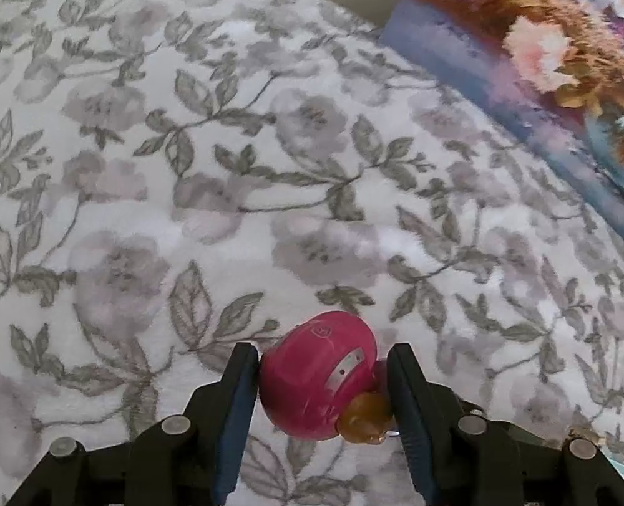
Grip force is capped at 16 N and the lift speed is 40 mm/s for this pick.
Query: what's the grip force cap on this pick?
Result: The grip force is capped at 16 N.
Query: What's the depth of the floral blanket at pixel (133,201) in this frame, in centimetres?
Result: About 22.7 centimetres.
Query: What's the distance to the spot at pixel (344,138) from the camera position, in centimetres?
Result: Roughly 29.2 centimetres from the viewpoint.
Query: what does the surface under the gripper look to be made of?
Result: soft fabric
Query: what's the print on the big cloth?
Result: grey flowers and leafy stems
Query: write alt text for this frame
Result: A black two-finger gripper closes around a small, shiny rounded object above patterned fabric.
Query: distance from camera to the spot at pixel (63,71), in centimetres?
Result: That's 25.3 centimetres.
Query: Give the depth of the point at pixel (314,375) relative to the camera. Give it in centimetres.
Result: Its depth is about 9.8 centimetres.
